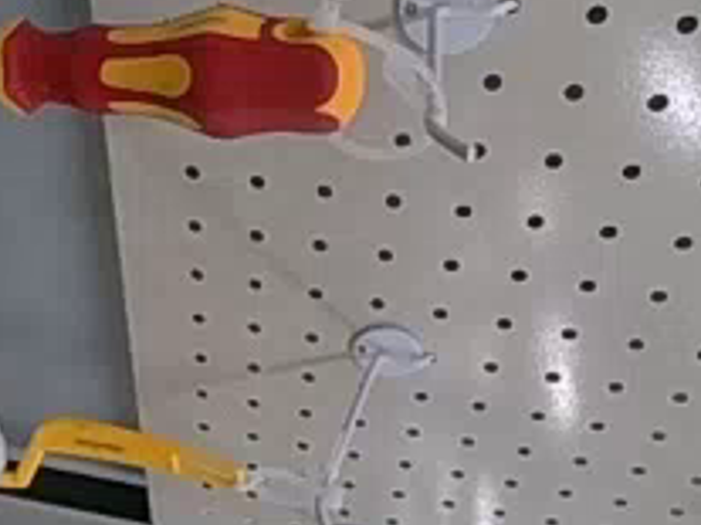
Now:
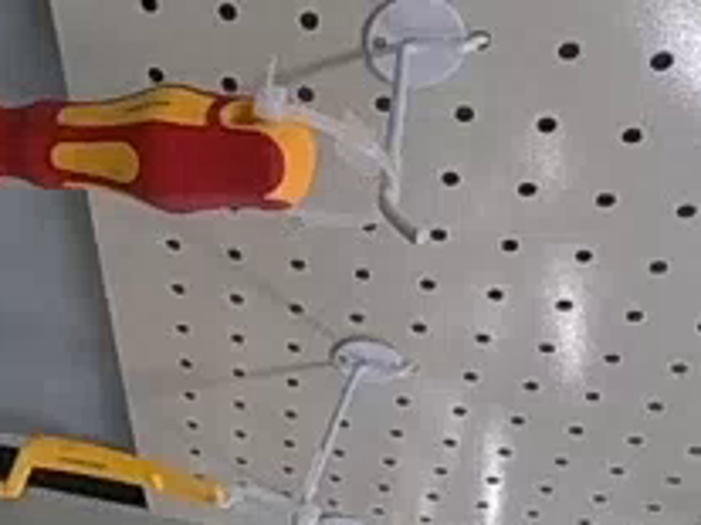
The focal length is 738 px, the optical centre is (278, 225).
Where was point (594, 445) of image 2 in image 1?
[615, 442]
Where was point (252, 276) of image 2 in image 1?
[272, 259]
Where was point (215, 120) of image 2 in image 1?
[268, 35]
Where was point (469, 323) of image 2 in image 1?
[491, 307]
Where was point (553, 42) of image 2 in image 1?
[582, 6]
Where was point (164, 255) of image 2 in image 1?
[184, 238]
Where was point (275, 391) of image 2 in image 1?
[291, 387]
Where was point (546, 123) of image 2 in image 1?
[573, 91]
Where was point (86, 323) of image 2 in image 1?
[97, 322]
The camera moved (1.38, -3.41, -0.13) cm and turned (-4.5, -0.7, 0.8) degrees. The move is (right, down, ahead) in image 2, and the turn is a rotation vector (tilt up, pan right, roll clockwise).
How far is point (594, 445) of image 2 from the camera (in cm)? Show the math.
In image 1: (615, 442)
Lens distortion: small
With the camera's turn undone = (615, 442) rotated by (4.5, 0.7, -0.8) degrees = (622, 377)
Shift in y = 377 - 445 = -68 px
Pixels from centre = 377 - 225 = 152 px
Depth = (focal length · move down - pixels from centre · move ahead) / shift = (738 · (-3.41) - 152 · (-0.13)) / (-68) = (-2516.58 - (-19.76)) / (-68) = -2496.82 / (-68) = 36.7 cm
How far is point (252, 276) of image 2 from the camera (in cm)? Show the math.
In image 1: (272, 259)
Lens distortion: small
With the camera's turn undone = (272, 259) rotated by (4.5, 0.7, -0.8) degrees = (281, 201)
Shift in y = 201 - 276 = -75 px
Pixels from centre = 201 - 225 = -24 px
Depth = (focal length · move down - pixels from centre · move ahead) / shift = (738 · (-3.41) - (-24) · (-0.13)) / (-75) = (-2516.58 - 3.12) / (-75) = -2519.7 / (-75) = 33.6 cm
